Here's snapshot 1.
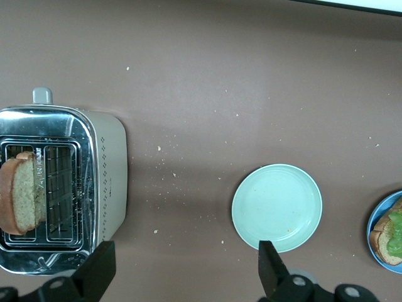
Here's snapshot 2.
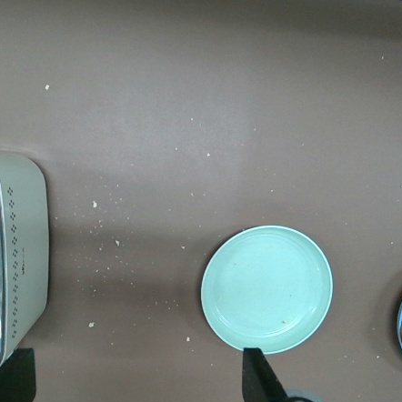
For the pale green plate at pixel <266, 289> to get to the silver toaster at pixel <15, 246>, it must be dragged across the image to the left.
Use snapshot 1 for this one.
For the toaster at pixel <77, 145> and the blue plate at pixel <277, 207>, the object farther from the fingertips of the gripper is the blue plate.
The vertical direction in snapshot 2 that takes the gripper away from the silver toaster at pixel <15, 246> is down.
